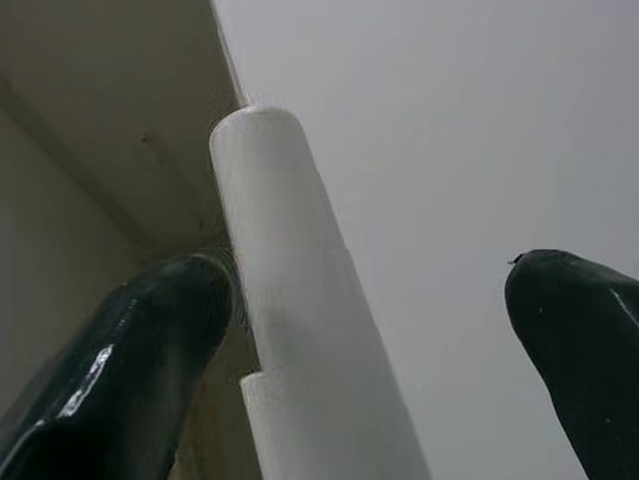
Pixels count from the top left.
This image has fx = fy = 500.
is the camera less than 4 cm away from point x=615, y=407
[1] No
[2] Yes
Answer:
[1] No
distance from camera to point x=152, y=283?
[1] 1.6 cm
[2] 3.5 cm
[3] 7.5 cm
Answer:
[3] 7.5 cm
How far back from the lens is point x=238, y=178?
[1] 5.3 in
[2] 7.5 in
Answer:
[1] 5.3 in
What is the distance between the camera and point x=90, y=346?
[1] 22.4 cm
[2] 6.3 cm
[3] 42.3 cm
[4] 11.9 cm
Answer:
[2] 6.3 cm
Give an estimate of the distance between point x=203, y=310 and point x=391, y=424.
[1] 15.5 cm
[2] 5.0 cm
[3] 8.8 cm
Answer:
[2] 5.0 cm
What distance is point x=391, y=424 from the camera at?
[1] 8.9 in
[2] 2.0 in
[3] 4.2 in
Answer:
[3] 4.2 in
